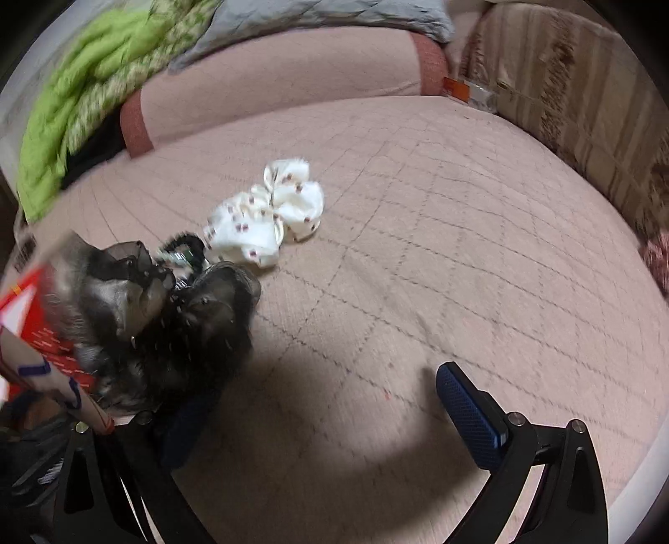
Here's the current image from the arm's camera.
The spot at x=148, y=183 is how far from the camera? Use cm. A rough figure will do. The spot at x=148, y=183 sits about 28 centimetres away.
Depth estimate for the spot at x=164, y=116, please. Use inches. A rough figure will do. 15 inches from the camera.
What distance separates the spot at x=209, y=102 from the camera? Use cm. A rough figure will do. 38 centimetres from the camera.
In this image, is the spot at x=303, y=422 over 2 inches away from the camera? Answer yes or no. Yes
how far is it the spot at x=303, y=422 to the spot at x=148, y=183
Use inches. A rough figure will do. Around 15 inches, point to point.
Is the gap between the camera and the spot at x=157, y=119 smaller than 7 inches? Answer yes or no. No
